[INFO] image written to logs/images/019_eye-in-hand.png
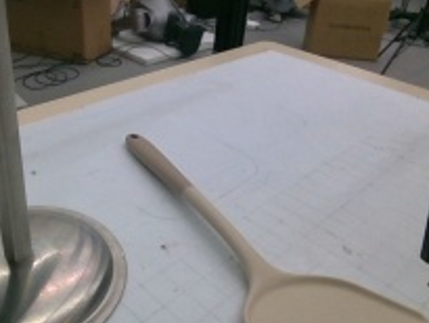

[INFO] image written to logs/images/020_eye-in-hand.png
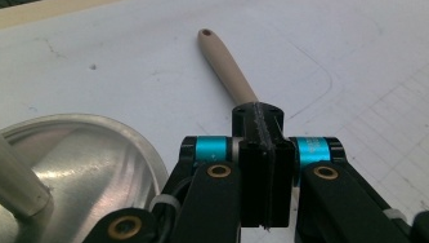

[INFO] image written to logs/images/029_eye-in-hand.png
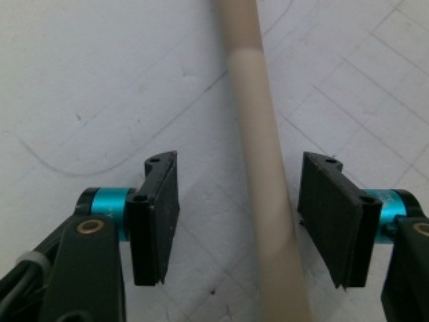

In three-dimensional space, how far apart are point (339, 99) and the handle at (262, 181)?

approx. 5.2 cm

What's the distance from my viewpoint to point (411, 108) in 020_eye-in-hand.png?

approx. 24.9 cm

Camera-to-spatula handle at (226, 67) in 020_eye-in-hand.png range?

approx. 24.2 cm

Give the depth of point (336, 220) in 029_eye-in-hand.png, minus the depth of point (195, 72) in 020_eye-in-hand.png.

-18.2 cm

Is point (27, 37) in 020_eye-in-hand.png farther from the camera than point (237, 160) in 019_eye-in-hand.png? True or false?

false

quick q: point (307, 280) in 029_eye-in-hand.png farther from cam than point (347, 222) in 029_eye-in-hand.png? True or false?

true

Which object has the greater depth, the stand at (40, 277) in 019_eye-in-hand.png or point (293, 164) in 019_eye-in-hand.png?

point (293, 164) in 019_eye-in-hand.png

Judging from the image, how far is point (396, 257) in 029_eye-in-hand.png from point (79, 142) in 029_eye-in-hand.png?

approx. 11.1 cm

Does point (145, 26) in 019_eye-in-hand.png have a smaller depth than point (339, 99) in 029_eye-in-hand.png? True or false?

false

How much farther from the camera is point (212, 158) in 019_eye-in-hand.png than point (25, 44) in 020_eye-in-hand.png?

21.1 cm

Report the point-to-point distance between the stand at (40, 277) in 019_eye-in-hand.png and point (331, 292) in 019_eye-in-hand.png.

approx. 19.8 cm

